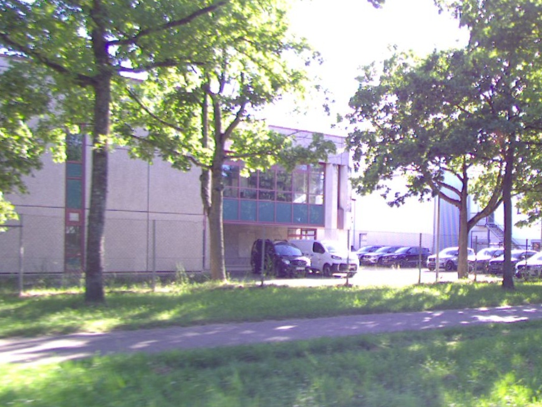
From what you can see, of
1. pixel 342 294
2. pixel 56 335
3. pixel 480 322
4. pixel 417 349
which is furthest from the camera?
pixel 342 294

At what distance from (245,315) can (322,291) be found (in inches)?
183

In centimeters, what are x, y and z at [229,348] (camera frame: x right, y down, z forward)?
(-47, 161, 719)

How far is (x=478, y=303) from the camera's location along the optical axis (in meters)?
13.5

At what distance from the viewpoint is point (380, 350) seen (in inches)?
295

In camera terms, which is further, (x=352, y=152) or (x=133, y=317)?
(x=352, y=152)

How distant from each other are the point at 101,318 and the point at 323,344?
3.86m

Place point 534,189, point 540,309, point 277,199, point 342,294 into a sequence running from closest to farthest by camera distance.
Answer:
point 540,309 < point 342,294 < point 534,189 < point 277,199

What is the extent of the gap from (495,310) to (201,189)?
30.0ft

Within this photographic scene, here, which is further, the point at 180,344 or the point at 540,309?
the point at 540,309

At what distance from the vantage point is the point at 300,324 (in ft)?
33.0

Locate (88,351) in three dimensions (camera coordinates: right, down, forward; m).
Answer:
(-2.11, 1.68, 7.61)

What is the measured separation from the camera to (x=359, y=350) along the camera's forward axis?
24.7 feet

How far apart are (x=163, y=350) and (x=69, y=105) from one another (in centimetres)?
1204

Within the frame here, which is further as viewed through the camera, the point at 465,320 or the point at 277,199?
the point at 277,199

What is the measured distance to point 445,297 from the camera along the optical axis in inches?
543

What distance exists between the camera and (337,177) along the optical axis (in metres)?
37.4

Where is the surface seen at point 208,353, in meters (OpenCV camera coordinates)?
(-0.67, 1.60, 6.98)

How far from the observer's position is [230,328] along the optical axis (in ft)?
30.9

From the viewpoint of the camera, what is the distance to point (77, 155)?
25827 millimetres

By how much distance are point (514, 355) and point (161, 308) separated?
6.36 metres

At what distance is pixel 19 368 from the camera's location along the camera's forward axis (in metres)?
6.24

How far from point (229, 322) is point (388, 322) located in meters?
2.69
